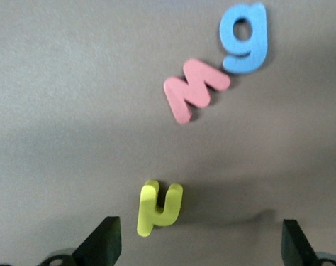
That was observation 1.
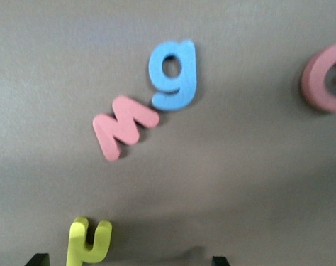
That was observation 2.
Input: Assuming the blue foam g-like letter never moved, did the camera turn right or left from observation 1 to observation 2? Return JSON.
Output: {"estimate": "right"}
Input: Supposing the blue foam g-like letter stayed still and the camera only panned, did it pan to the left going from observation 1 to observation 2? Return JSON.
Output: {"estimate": "no"}
